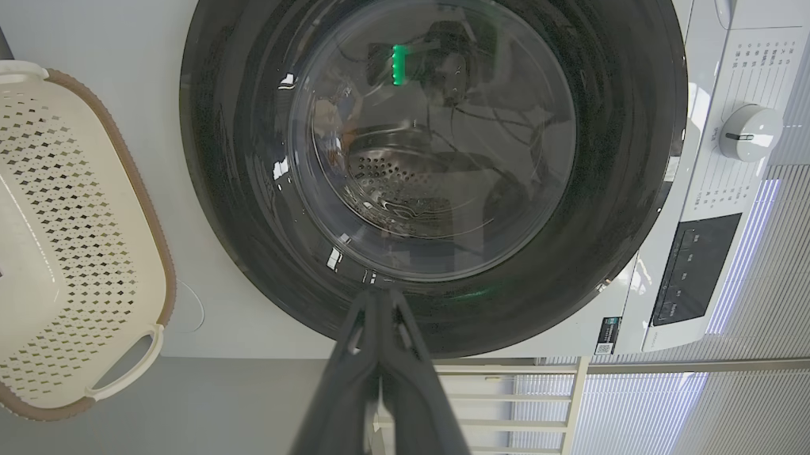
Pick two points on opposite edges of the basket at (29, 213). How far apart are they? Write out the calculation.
Real size ≈ 27.8 cm
Endpoints: (29, 63), (29, 417)
Size in pixels = 417 - 63 = 354 px
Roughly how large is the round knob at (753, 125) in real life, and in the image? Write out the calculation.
Real size ≈ 5.0 cm
Endpoints: (743, 160), (759, 106)
Size in pixels = sqrt((759 - 743)^2 + (160 - 106)^2) = 56 px
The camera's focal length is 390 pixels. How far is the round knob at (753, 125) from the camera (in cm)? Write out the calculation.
Distance from the camera = focal length * real size / size in pixels = 390 * 5.0 / 56 = 34.8 cm
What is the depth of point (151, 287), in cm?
44.6
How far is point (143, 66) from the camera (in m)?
0.371
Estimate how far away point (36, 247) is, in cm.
42.0
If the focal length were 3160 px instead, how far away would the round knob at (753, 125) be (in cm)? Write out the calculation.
Distance from the camera = focal length * real size / size in pixels = 3160 * 5.0 / 56 = 282.1 cm
